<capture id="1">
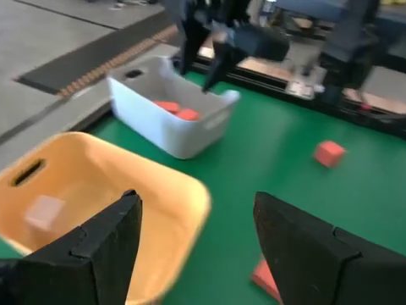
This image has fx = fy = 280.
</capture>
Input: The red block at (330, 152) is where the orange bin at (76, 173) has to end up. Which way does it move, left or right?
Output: right
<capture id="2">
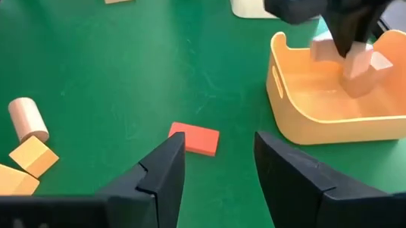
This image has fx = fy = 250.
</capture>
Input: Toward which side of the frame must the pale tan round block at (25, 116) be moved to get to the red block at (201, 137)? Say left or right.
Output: right
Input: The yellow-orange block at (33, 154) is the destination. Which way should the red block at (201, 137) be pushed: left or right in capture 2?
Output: left
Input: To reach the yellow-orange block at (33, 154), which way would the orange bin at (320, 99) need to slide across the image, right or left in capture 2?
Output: left
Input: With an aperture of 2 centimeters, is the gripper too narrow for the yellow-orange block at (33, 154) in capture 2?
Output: yes
